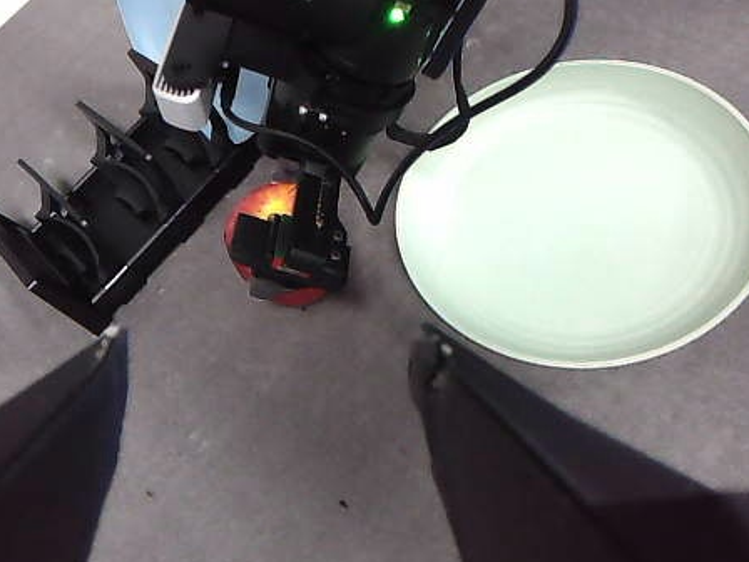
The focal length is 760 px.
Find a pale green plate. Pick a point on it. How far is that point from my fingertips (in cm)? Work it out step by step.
Where the fingertips would meet: at (270, 352), depth ≈ 13.3 cm
Pale green plate: at (599, 221), depth ≈ 44.0 cm
Forward = object depth - fingertip depth = 44.0 - 13.3 = 30.7 cm
Right of the fingertips ≈ 18.9 cm
Down from the fingertips ≈ -1.4 cm
Straight-line distance = √(forward² + right² + down²) = √(30.7² + 18.9² + (-1.4)²) = 36.1 cm
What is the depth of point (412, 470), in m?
0.413
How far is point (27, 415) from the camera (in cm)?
9.7
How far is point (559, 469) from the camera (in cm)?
8.3
